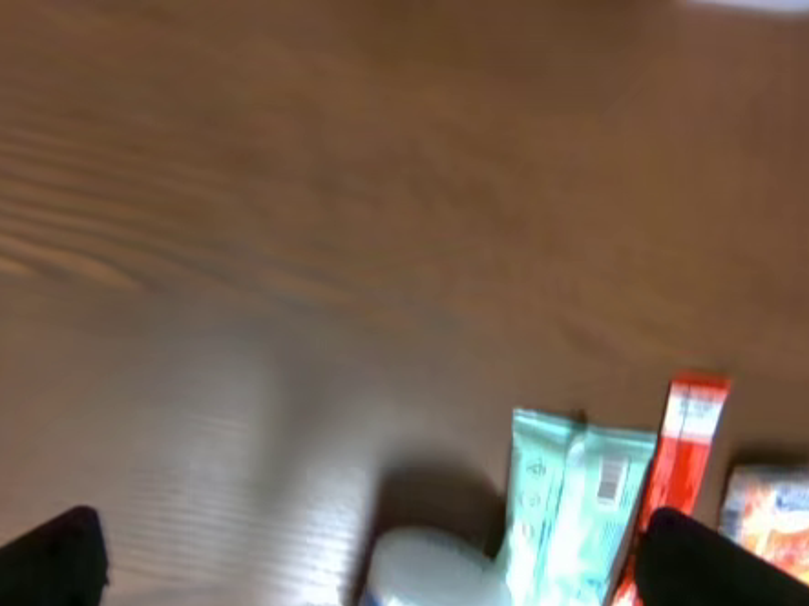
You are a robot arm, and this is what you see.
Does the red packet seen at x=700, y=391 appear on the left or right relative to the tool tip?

Right, that's it.

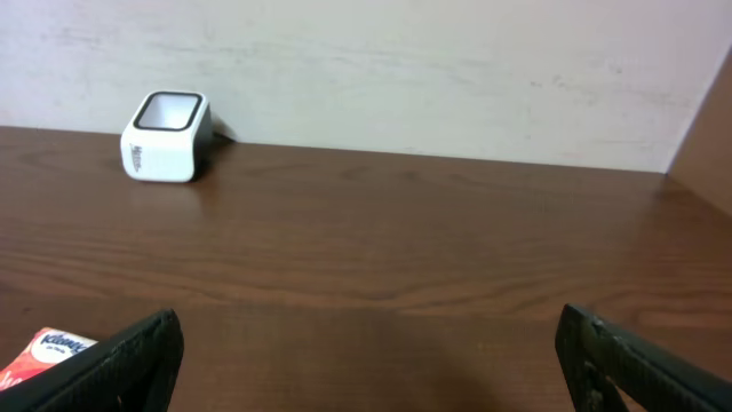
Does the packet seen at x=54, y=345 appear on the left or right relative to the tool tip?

Left, that's it.

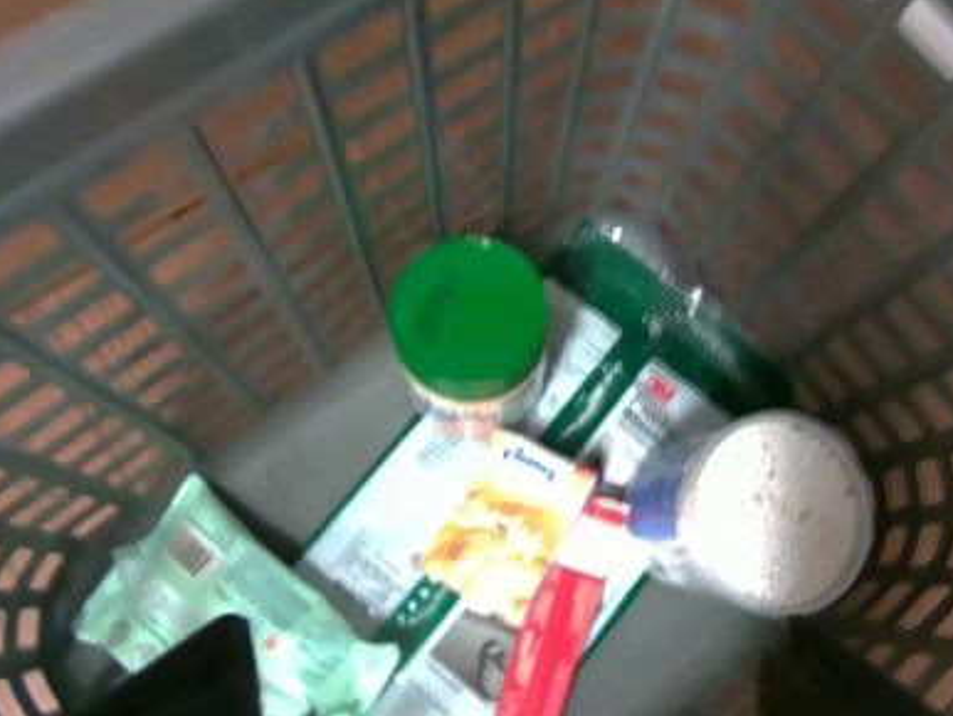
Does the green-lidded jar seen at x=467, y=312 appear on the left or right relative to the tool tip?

Left, that's it.

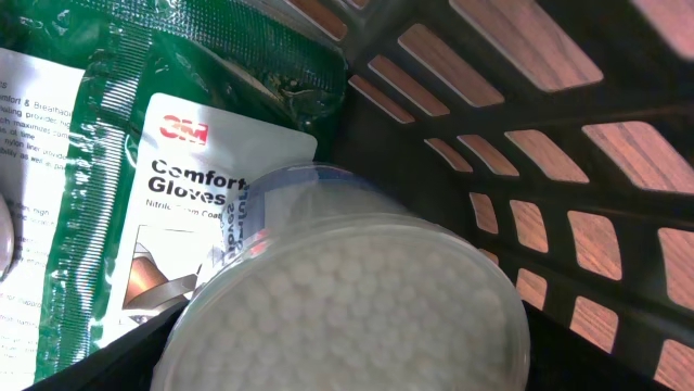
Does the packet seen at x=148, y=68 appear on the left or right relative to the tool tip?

Left, that's it.

